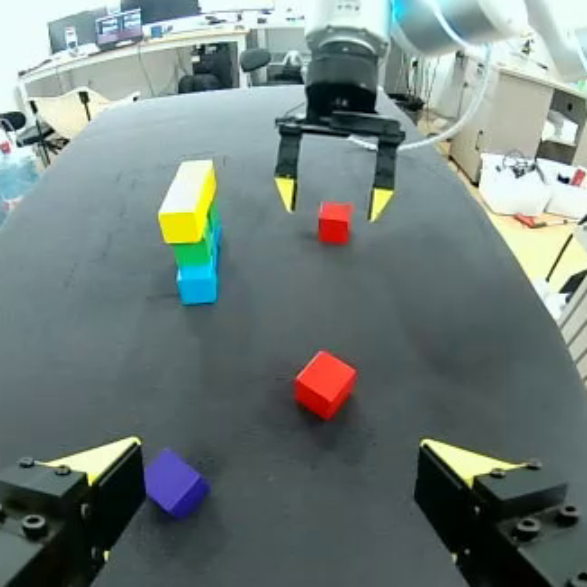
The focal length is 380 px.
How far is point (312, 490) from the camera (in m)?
0.225
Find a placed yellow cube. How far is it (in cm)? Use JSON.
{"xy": [182, 213], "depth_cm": 28.3}
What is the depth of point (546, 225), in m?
1.725
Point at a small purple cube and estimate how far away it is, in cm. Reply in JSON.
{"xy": [175, 487], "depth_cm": 20.2}
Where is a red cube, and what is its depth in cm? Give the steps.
Location: (326, 380)
Endpoints: (308, 407), (339, 361)
Size in pixels = sqrt((339 - 308)^2 + (407 - 361)^2) = 55 px
True size: about 3.9 cm
Depth = focal length * true size / size in pixels = 380 * 3.9 / 55 = 26.9 cm
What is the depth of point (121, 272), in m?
0.370
